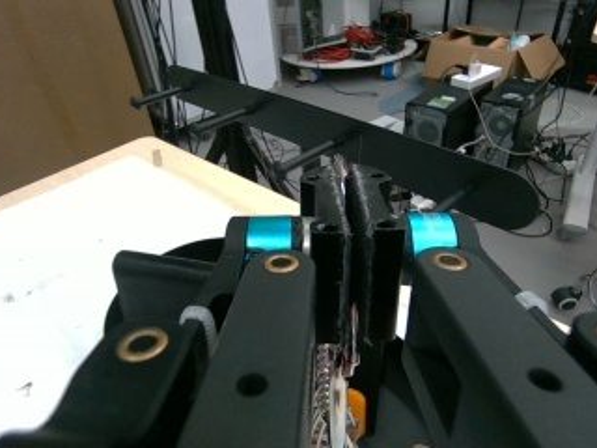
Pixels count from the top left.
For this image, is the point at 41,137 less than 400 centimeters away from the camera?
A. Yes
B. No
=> A. Yes
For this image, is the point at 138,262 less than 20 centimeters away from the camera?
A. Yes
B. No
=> B. No
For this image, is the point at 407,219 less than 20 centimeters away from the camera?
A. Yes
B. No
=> A. Yes
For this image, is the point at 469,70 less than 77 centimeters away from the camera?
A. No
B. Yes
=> A. No
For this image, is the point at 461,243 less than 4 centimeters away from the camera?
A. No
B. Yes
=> A. No
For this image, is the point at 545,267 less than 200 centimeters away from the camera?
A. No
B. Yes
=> B. Yes
